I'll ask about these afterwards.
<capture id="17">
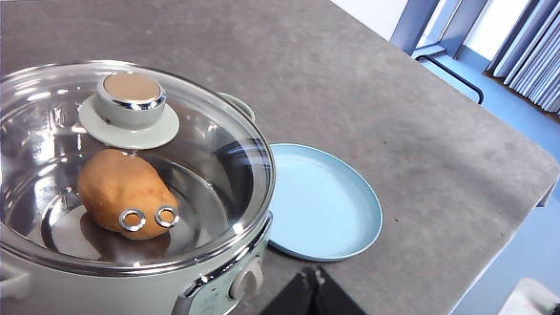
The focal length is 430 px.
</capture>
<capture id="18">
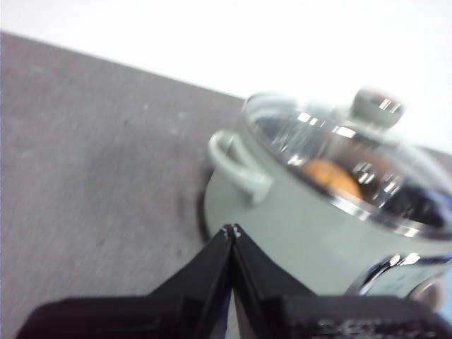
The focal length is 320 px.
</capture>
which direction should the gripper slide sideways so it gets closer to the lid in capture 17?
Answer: left
